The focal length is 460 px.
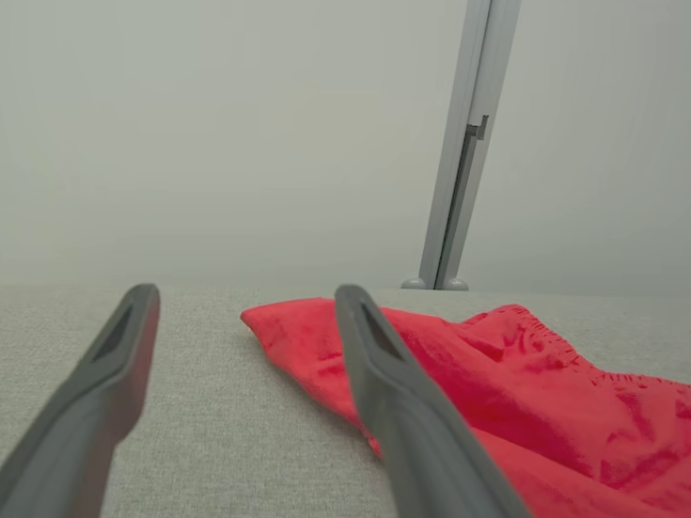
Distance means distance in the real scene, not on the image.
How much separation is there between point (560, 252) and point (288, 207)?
447mm

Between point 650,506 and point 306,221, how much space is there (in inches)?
22.79

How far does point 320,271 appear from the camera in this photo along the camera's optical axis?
781 mm

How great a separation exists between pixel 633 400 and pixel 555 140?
1.747 feet

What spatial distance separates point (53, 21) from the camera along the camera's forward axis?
1.894 feet

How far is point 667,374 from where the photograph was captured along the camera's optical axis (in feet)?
1.211

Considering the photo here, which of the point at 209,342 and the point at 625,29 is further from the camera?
the point at 625,29

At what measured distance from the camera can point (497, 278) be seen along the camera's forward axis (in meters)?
0.827

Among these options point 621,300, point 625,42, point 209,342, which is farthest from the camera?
point 625,42

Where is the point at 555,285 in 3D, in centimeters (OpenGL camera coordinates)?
(34.2, -4.2, -83.9)

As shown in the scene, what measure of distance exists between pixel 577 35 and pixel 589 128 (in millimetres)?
131

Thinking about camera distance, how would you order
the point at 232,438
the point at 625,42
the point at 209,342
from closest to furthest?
the point at 232,438 → the point at 209,342 → the point at 625,42

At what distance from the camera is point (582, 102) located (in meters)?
0.718

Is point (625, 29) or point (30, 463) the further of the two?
point (625, 29)

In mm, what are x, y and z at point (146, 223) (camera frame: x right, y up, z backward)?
(-323, 61, -713)

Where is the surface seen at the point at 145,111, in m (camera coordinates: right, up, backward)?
(-0.292, 0.220, -0.642)

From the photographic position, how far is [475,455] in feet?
0.223

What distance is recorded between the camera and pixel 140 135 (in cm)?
65.6

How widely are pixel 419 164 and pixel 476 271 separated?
215mm

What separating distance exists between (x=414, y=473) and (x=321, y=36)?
659 mm

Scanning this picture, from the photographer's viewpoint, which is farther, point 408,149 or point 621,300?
point 408,149

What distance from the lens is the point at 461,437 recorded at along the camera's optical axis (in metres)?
0.070

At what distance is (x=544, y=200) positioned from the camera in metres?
0.777
